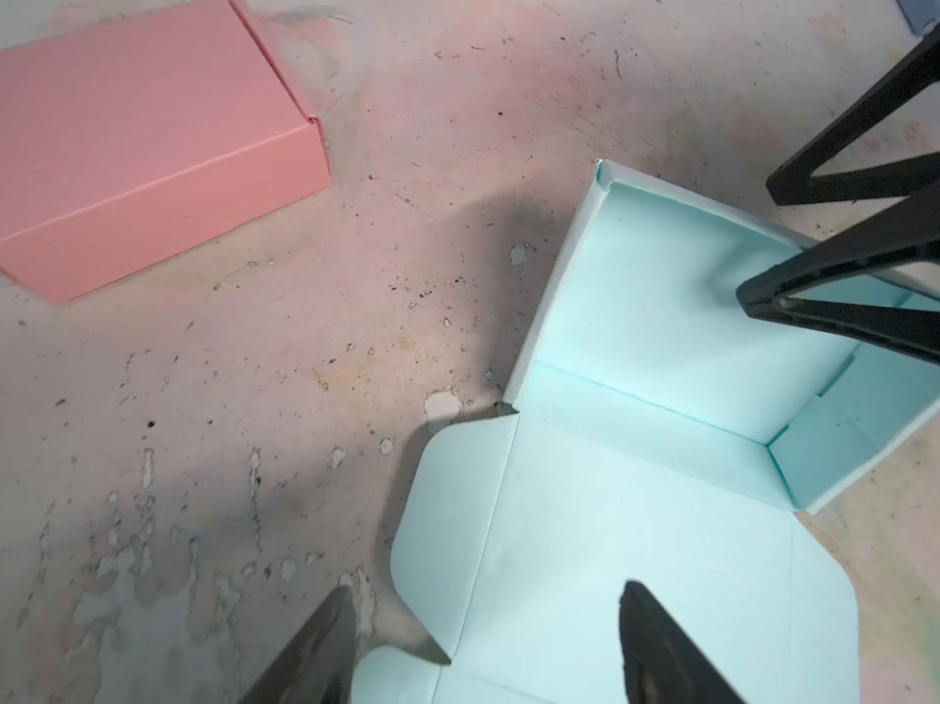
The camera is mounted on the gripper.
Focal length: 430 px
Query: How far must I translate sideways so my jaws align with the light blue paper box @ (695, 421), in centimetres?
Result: Seen from the wrist camera, the light blue paper box @ (695, 421) is offset from the fingertips by 11.6 centimetres to the right.
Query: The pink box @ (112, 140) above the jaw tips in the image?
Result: Yes.
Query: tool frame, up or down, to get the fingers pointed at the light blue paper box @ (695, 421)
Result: To aim directly at the light blue paper box @ (695, 421), the end effector must shift, in its own frame, down.
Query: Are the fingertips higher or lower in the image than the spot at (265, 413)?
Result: In the image, the fingertips appear lower than the spot at (265, 413).
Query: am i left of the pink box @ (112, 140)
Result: no
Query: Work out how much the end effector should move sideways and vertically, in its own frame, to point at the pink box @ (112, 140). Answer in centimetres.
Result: In the gripper's own frame, pointing the fingers straight at the pink box @ (112, 140) calls for a shift of 17.0 centimetres to the left and 8.1 centimetres up.
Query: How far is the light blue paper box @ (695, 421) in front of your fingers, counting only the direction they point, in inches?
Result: Only counting the approach direction, the light blue paper box @ (695, 421) is forward of the fingertip plane by 5.1 inches.
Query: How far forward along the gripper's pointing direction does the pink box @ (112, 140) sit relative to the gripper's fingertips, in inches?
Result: The approach depth from the fingertips to the pink box @ (112, 140) is about 6.4 inches.
